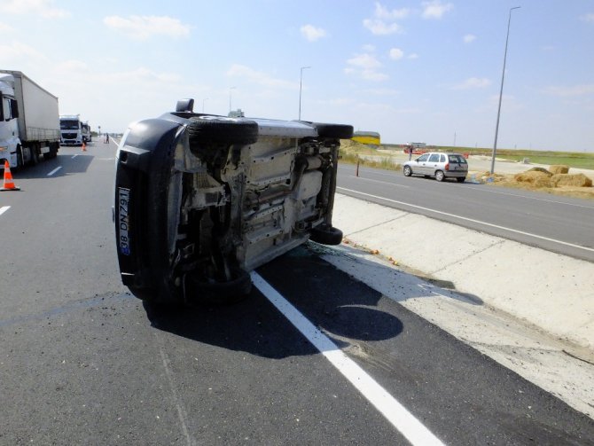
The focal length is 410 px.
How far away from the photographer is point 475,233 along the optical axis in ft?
22.5

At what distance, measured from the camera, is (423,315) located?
422cm

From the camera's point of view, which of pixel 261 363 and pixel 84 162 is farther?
pixel 84 162

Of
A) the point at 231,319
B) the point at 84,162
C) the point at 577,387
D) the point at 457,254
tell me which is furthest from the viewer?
the point at 84,162

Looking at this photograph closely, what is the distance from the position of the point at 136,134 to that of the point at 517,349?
12.3 feet

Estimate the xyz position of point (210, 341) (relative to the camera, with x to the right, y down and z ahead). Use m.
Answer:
(-0.71, 0.98, 3.41)

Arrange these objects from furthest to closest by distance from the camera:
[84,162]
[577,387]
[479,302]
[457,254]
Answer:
[84,162], [457,254], [479,302], [577,387]

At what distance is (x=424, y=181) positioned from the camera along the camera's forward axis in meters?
21.5

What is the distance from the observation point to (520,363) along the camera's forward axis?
11.0 feet

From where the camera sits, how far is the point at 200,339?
3.45 meters

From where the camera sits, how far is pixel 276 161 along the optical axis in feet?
15.5

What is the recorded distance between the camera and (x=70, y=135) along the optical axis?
135 ft

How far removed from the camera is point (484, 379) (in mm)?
3068

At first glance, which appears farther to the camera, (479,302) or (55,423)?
(479,302)

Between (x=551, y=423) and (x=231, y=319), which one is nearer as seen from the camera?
(x=551, y=423)

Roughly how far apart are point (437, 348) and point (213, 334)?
191cm

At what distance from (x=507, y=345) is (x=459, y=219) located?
252 inches

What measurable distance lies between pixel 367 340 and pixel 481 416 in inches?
44.4

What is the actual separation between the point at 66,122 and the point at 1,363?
4339cm

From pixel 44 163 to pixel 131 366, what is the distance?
2288cm

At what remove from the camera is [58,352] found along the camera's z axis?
3.18 metres

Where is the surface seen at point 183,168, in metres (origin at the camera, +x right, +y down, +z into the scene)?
(-0.96, -0.46, 3.50)

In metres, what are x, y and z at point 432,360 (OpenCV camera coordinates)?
(1.08, 1.10, 3.31)
